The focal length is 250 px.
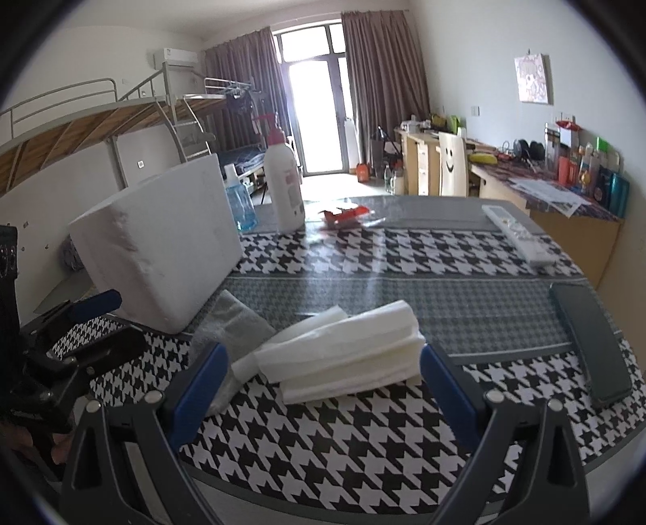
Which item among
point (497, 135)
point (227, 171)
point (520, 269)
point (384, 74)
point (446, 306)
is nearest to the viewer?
point (446, 306)

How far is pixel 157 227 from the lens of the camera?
20.1cm

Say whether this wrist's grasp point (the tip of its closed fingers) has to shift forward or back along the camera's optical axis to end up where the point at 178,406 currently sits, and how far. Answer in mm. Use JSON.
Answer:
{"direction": "back", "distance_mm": 66}

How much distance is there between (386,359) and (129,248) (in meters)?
0.236

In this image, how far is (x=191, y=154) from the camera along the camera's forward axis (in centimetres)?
164.1

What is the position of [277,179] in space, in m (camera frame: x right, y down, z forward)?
(-0.070, -0.146, 0.353)

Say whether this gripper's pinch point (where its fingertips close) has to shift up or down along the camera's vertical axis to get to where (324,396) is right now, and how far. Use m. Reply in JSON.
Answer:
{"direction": "down", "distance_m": 0.047}

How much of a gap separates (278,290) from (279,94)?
386.0 centimetres

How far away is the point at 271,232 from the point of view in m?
0.420

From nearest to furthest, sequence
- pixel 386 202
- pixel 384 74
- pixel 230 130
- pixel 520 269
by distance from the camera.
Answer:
pixel 520 269 < pixel 386 202 < pixel 384 74 < pixel 230 130

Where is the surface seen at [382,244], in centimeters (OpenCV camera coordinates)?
(8.2, -4.4, 33.9)

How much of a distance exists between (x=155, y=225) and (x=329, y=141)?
3909mm

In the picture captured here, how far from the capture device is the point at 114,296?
0.162 metres

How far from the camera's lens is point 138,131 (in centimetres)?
193.9

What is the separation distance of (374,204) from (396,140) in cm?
310.9

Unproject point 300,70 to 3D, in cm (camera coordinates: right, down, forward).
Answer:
(-34.6, -315.7, 284.7)

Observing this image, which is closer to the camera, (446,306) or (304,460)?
(304,460)

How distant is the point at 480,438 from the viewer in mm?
52

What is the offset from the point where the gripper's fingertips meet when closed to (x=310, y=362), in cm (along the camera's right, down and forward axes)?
(-1.0, 2.2, 3.2)

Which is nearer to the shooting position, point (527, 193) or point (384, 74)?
point (527, 193)

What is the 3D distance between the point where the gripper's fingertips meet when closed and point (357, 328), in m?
0.045

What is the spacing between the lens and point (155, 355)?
217mm

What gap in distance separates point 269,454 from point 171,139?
3.689 meters

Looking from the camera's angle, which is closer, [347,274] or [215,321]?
[215,321]

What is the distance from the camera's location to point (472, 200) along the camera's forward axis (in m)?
0.442

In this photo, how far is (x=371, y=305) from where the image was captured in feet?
0.802

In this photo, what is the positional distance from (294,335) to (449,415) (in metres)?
0.145
